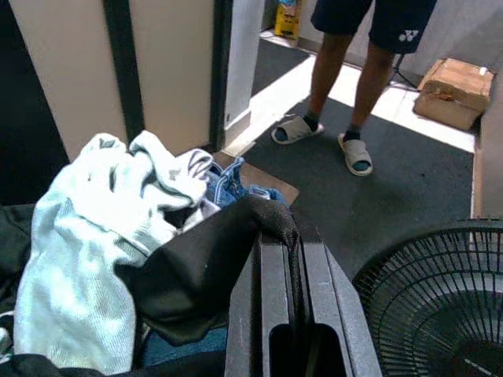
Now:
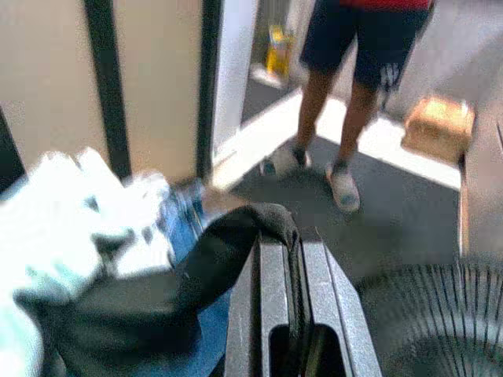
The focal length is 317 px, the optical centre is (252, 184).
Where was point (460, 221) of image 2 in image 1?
[472, 185]
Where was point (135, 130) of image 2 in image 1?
[150, 98]
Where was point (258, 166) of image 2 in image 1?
[269, 132]
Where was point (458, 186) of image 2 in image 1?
[472, 149]
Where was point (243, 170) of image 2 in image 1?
[255, 136]
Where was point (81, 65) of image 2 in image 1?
[95, 32]
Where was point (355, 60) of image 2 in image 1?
[372, 19]
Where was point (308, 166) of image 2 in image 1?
[320, 131]
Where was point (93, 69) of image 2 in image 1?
[106, 35]
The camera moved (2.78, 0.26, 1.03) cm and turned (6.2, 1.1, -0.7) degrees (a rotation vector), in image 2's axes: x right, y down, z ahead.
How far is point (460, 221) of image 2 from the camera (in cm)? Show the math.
Match in image 1: (472, 185)
Lens distortion: small
Without the rotation = (472, 185) rotated by (-6.2, -1.1, 0.7) degrees = (464, 222)
Parallax in x = 464 − 460 = 4 px, too small to triangulate
Depth by eye ≈ 129.2 cm
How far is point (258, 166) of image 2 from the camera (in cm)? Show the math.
Match in image 1: (269, 132)
Lens distortion: small
Without the rotation = (269, 132) rotated by (-6.2, -1.1, 0.7) degrees = (263, 167)
Parallax in x = 263 − 258 = 5 px, too small to triangulate
Depth by eye ≈ 138.1 cm
